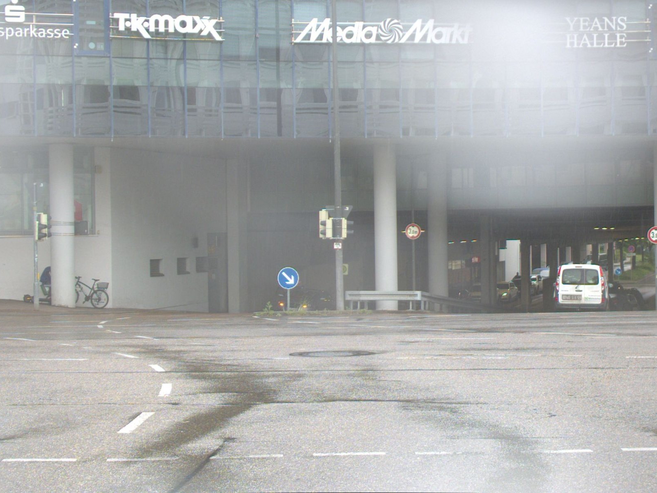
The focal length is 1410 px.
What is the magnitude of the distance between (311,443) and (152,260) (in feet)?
139

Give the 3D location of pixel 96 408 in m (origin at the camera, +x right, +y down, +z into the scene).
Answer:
(-2.14, 1.48, 12.98)

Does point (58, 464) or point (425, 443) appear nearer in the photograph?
point (58, 464)

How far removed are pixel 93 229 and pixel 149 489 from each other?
40.2 meters

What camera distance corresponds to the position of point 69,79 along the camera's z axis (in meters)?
44.4

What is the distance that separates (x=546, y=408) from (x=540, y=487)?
4.25 meters

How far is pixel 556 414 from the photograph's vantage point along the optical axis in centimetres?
1218

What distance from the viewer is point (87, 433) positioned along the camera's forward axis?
1110 centimetres

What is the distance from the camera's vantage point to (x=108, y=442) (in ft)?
34.9

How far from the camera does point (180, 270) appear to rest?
5471 cm

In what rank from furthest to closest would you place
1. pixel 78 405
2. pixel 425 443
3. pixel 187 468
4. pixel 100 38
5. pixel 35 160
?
pixel 35 160
pixel 100 38
pixel 78 405
pixel 425 443
pixel 187 468

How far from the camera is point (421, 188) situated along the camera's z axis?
193 ft

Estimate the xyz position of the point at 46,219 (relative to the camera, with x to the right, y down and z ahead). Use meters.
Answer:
(-9.84, -0.93, 49.29)

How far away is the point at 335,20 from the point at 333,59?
1287mm

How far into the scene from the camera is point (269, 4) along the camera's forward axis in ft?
152

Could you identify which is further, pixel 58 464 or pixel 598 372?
pixel 598 372

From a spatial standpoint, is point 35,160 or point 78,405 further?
point 35,160

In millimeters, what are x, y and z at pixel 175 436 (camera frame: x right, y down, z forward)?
(-1197, 1476, 11049)

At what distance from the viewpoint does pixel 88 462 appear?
958cm

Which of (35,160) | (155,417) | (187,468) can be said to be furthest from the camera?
(35,160)

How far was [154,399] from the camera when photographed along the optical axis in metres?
13.8

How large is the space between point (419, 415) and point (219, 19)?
34.7 metres

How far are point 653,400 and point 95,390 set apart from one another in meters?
5.72
